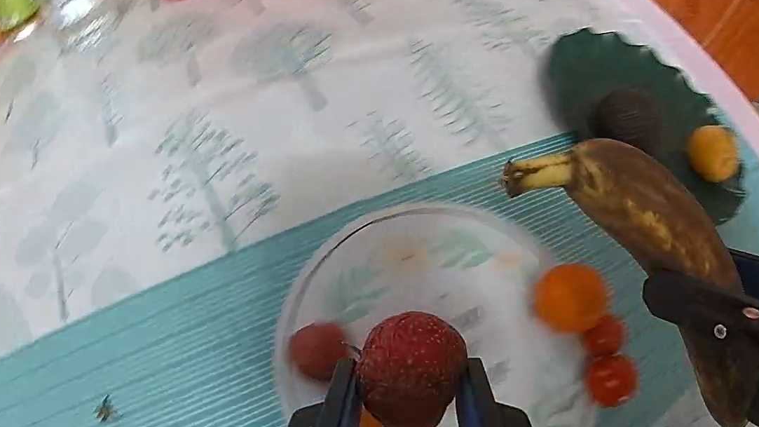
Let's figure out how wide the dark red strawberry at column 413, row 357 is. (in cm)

approx. 2.7 cm

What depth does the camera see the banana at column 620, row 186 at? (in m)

approx. 0.134 m

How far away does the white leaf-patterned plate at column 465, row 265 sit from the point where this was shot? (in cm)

approx. 27.5 cm

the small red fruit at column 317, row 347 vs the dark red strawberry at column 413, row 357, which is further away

the small red fruit

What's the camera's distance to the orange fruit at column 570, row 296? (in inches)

approx. 9.3 in

